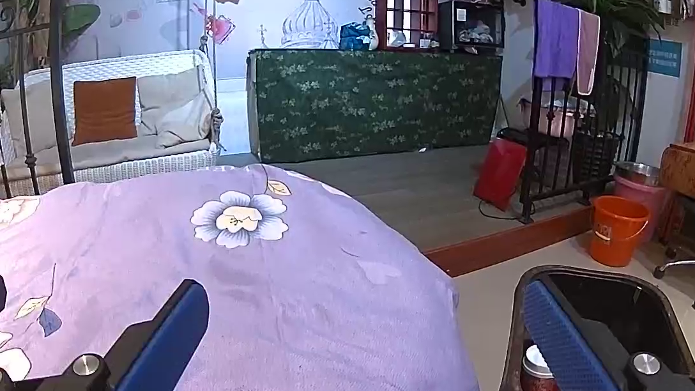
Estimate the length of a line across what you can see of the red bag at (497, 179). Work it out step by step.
Physical span ≈ 32.6 cm
Opposite edges: (489, 202), (511, 141)
Apparent span = √((511 - 489)² + (202 - 141)²) = 65 px
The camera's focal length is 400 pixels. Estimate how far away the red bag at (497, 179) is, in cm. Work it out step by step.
Distance = focal length × physical span / apparent span = 400 × 32.6 / 65 = 200.6 cm
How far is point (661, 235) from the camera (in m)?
1.71
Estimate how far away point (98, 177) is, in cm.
131.7
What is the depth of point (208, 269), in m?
0.42
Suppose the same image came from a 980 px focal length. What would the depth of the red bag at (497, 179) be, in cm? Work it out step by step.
Distance = focal length × physical span / apparent span = 980 × 32.6 / 65 = 491.5 cm
